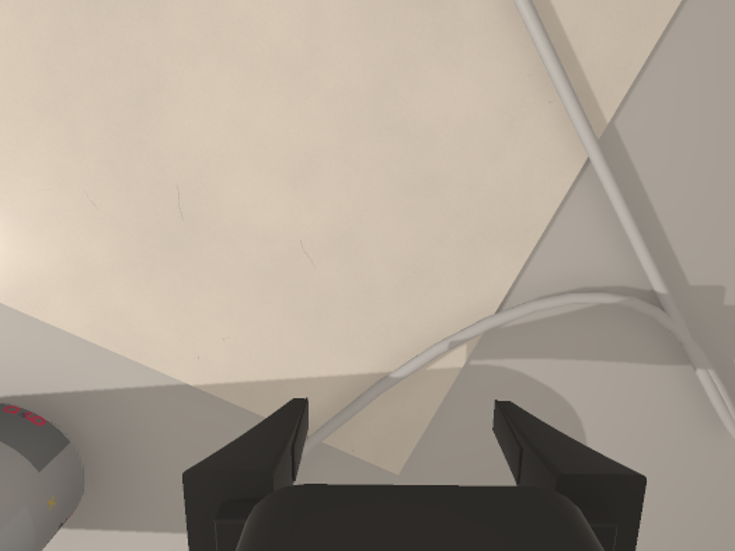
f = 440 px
how far away is the spot at (464, 351) from the camera in this shot
Reply in plain English.

Depth: 0.183 m.

how far away is the spot at (112, 529) from the camera in this shot
Reply in plain English.

Depth: 0.209 m.

how far away is the spot at (91, 227) from the camera in this shot
Reply in plain English.

Depth: 0.170 m.

how far away is the spot at (613, 359) from the camera in this shot
Reply in plain English.

Depth: 0.185 m.

how far away is the spot at (488, 255) from the camera in this shot
Reply in plain English.

Depth: 0.172 m.

how far away is the spot at (309, 124) from the camera in this shot
Reply in plain English.

Depth: 0.160 m.

Estimate the true distance between the spot at (613, 359) and the spot at (91, 227). Reply in plain English.

About 0.218 m apart.

what depth is the spot at (337, 192) at
Reply in plain English.

Close to 0.166 m.

